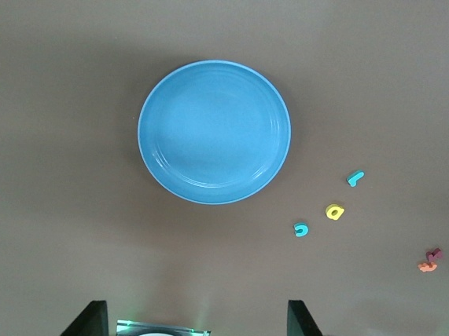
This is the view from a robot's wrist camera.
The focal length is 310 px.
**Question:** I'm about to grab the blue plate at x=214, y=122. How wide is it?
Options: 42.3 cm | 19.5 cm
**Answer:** 19.5 cm

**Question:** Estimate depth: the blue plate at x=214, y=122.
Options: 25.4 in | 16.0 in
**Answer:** 16.0 in

